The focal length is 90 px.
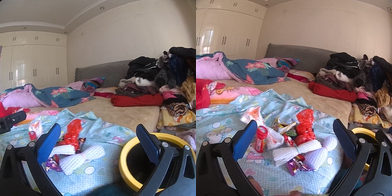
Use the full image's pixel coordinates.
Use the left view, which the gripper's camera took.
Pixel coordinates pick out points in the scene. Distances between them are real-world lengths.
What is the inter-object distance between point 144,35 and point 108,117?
1.712m

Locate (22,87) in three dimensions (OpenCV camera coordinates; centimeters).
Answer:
(-114.6, -16.5, 105.3)

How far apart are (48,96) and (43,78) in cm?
193.3

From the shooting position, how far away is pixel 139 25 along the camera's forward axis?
4.234 ft

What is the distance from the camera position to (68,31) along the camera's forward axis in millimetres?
2562

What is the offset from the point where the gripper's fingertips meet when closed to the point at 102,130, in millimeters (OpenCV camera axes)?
(19, 113, 291)

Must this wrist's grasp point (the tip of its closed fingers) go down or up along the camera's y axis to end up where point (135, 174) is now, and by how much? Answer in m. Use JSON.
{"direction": "down", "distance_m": 0.171}

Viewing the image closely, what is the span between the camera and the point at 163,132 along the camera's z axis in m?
0.625

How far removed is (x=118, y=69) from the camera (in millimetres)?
1615

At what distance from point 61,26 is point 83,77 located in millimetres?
2108

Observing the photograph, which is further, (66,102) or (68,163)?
(66,102)

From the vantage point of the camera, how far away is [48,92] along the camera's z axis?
3.532ft

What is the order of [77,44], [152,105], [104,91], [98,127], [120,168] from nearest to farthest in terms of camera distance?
1. [120,168]
2. [98,127]
3. [152,105]
4. [104,91]
5. [77,44]

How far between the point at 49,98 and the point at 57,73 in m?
2.180

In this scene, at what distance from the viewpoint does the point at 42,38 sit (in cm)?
218.4

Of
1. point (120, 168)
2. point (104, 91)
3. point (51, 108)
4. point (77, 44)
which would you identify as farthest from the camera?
point (77, 44)

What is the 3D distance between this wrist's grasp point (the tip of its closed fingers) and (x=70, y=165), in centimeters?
18.3

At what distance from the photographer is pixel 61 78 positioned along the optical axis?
2.986 meters

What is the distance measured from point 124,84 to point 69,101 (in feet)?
2.147

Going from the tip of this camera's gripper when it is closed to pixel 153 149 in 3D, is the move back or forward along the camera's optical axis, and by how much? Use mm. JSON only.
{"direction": "back", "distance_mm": 65}

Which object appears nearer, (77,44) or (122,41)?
(122,41)

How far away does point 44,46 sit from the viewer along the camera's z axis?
2.300 m

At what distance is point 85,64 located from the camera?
8.045ft

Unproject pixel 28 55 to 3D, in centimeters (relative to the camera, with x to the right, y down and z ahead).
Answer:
(-209.5, -127.8, 196.1)

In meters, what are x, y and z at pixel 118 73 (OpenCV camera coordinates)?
(0.367, -0.451, 1.614)

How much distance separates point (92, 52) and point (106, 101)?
5.623 feet
